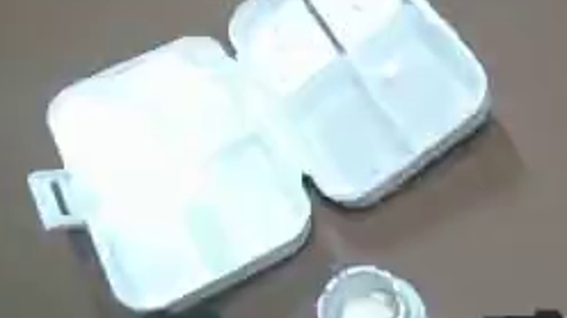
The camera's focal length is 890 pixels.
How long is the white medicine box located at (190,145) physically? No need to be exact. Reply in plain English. 15 centimetres, roughly.
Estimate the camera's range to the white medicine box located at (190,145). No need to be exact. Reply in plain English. About 35 centimetres from the camera.
